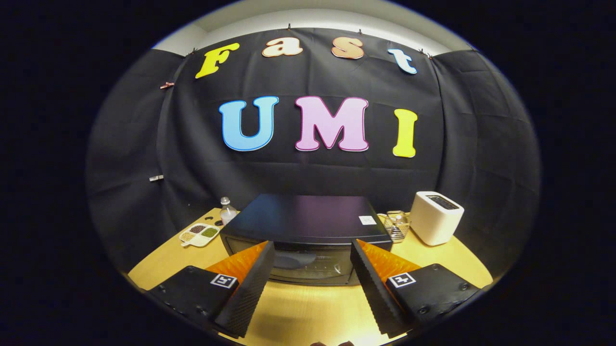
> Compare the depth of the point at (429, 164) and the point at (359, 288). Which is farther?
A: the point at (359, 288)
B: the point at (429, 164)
B: the point at (429, 164)
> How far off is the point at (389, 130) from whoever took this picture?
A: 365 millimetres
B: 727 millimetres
B: 727 millimetres
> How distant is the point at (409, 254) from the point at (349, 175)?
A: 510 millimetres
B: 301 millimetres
A: 510 millimetres
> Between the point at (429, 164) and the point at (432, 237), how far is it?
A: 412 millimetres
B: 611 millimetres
B: 611 millimetres
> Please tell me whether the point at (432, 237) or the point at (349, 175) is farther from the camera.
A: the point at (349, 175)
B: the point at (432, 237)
A: the point at (349, 175)
